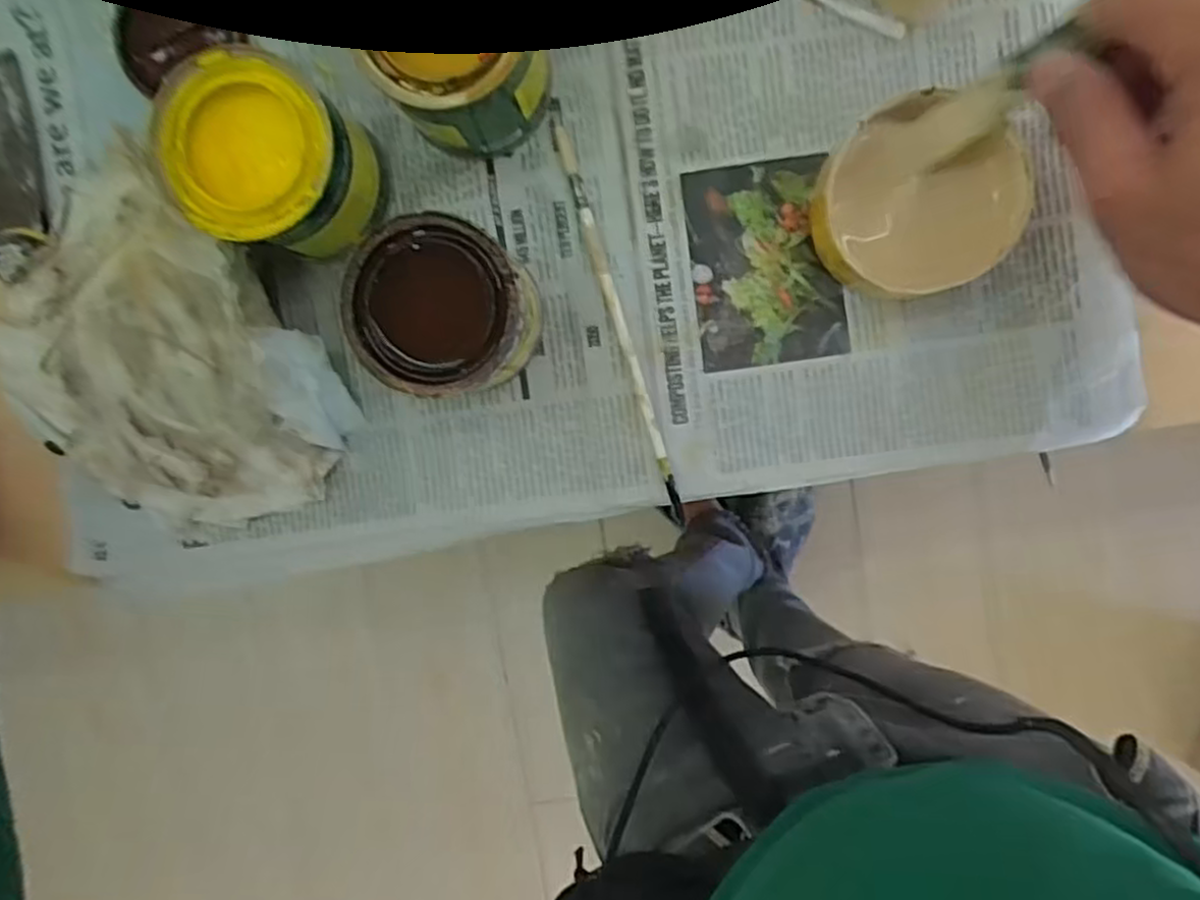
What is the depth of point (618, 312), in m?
0.36
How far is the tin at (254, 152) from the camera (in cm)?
33.1
